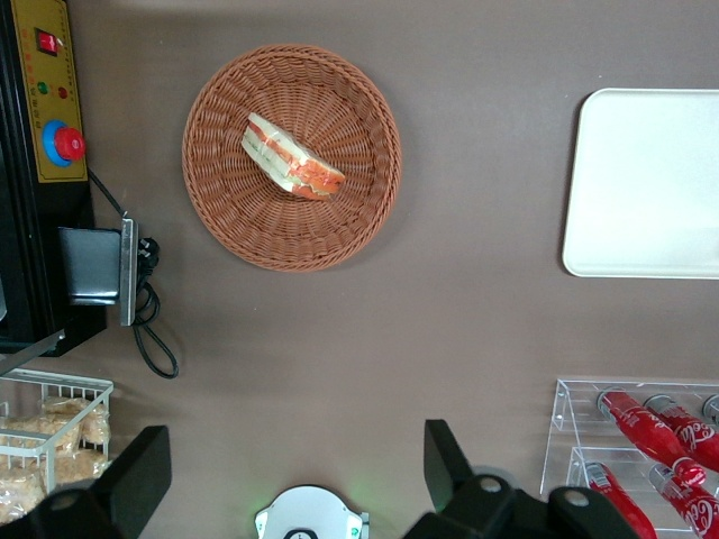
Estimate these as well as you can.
Operator: Tell me the distance from the camera to the sandwich located at (291, 157). Give it in metres.
Robot: 0.514
Operator: Depth estimate for point (643, 202), please. Give it in metres.
Robot: 0.633
Operator: Report the depth value at the basket located at (225, 202). Give it in metres.
Robot: 0.622
Operator: Are the camera and point (180, 18) less than 0.4 metres apart? (yes/no)
Robot: no
